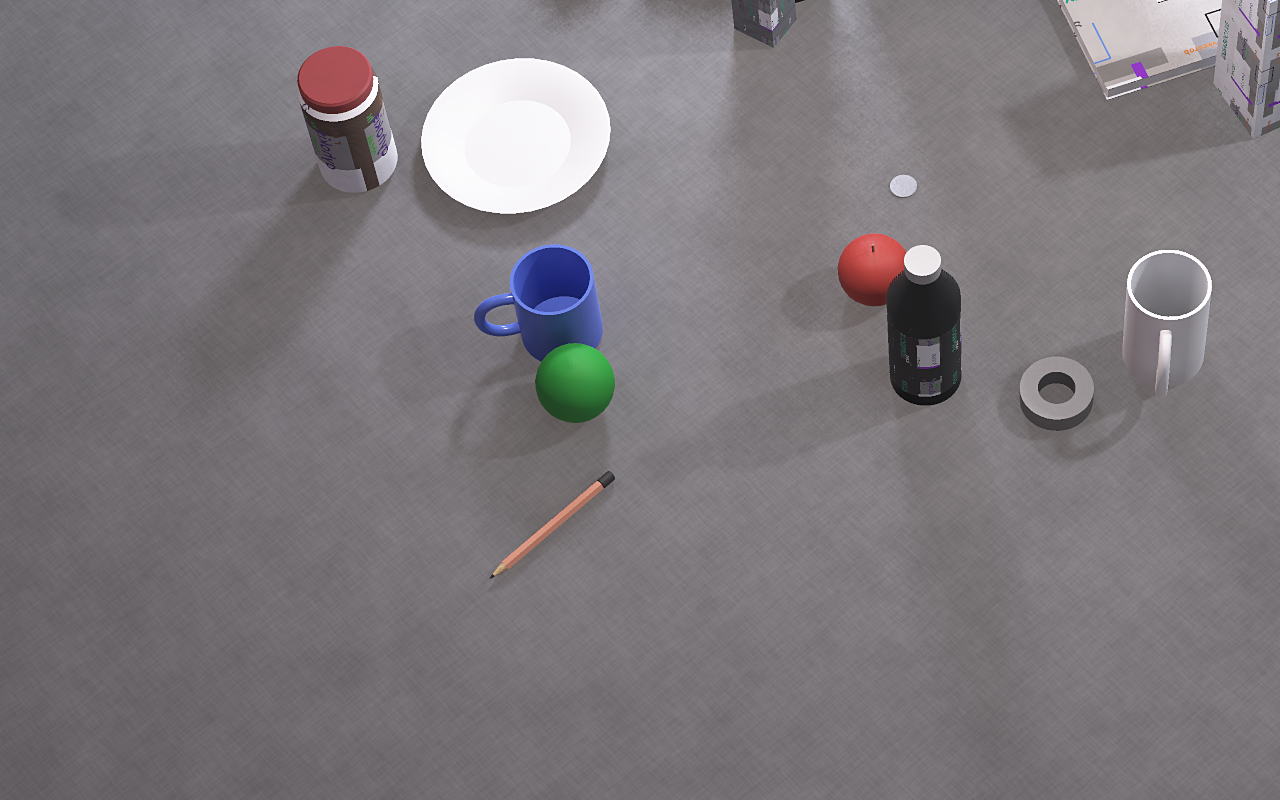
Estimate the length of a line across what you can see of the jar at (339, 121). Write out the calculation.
Actual size ≈ 7.1 cm
Endpoints: (308, 130), (385, 108)
Size in the image = √((385 - 308)² + (130 - 108)²) = 80 px
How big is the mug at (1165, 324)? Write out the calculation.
Actual size ≈ 12.3 cm
Endpoints: (1159, 396), (1172, 250)
Size in the image = √((1172 - 1159)² + (396 - 250)²) = 147 px
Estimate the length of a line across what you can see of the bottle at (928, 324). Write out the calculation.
Actual size ≈ 6.0 cm
Endpoints: (887, 326), (960, 324)
Size in the image = √((960 - 887)² + (326 - 324)²) = 73 px
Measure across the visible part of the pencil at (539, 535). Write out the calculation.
Actual size ≈ 13.9 cm
Endpoints: (490, 578), (612, 473)
Size in the image = √((612 - 490)² + (578 - 473)²) = 161 px
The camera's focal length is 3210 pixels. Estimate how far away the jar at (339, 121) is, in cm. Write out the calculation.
Distance = focal length × actual size / size in the image = 3210 × 7.1 / 80 = 284.9 cm
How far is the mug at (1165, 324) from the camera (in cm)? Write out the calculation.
Distance = focal length × actual size / size in the image = 3210 × 12.3 / 147 = 268.6 cm
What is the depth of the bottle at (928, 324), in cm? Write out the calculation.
Distance = focal length × actual size / size in the image = 3210 × 6.0 / 73 = 263.8 cm
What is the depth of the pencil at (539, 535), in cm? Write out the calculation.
Distance = focal length × actual size / size in the image = 3210 × 13.9 / 161 = 277.1 cm
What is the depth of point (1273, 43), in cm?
274.4
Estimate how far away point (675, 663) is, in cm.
264.2
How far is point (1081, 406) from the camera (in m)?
2.711
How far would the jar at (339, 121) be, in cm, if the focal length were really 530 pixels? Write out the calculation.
Distance = focal length × actual size / size in the image = 530 × 7.1 / 80 = 47.0 cm
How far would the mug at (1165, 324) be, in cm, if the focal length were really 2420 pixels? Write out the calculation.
Distance = focal length × actual size / size in the image = 2420 × 12.3 / 147 = 202.5 cm
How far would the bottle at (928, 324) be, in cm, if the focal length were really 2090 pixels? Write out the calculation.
Distance = focal length × actual size / size in the image = 2090 × 6.0 / 73 = 171.8 cm
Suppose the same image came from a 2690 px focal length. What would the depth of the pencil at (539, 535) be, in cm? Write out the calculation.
Distance = focal length × actual size / size in the image = 2690 × 13.9 / 161 = 232.2 cm
